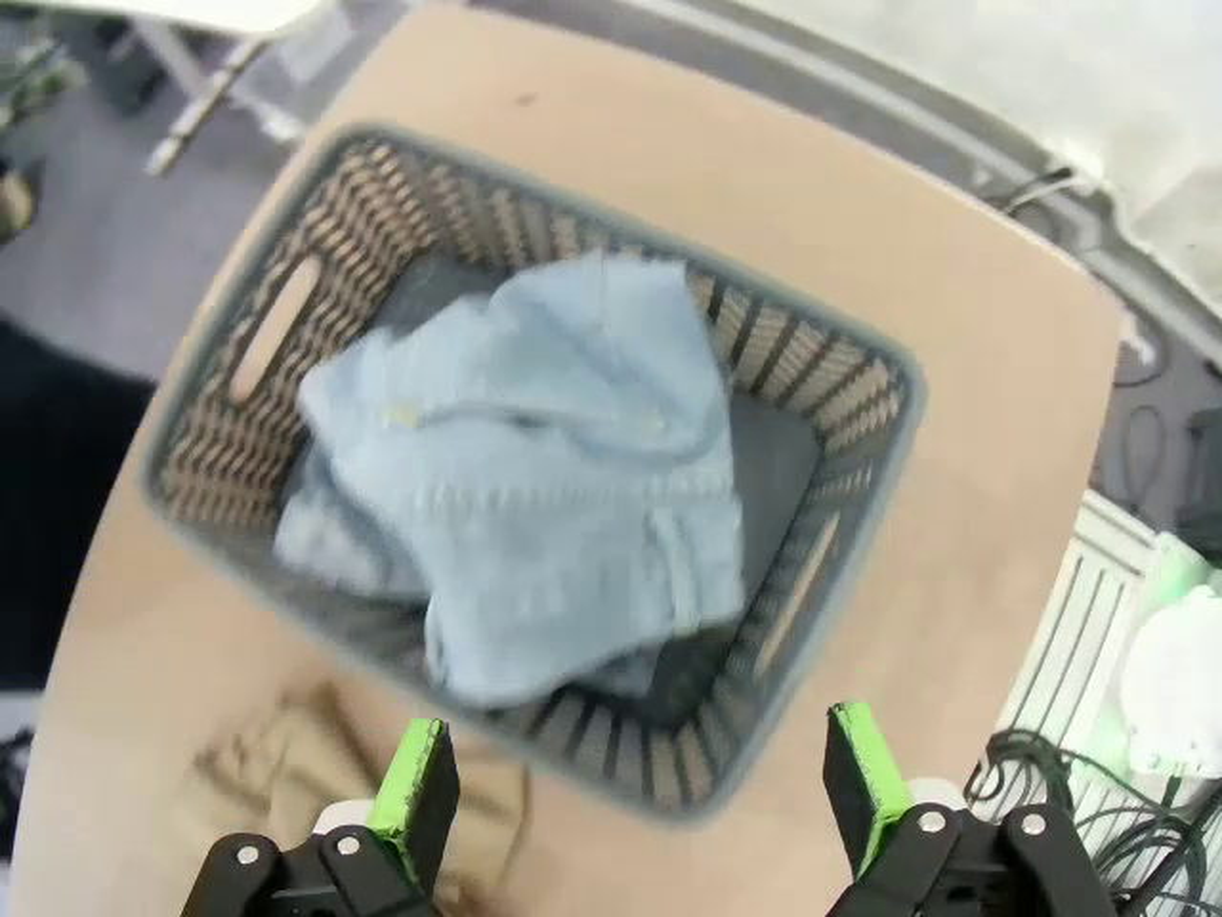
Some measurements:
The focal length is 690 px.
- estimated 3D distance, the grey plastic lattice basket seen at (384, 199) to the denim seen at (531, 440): 16.8 cm.
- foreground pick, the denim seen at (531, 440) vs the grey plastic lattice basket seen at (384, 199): The denim.
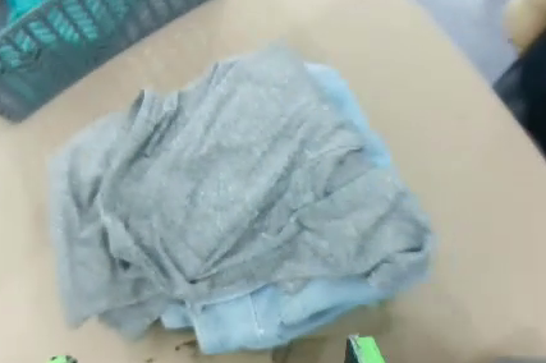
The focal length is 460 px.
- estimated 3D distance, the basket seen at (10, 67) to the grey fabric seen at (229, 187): 24.5 cm.
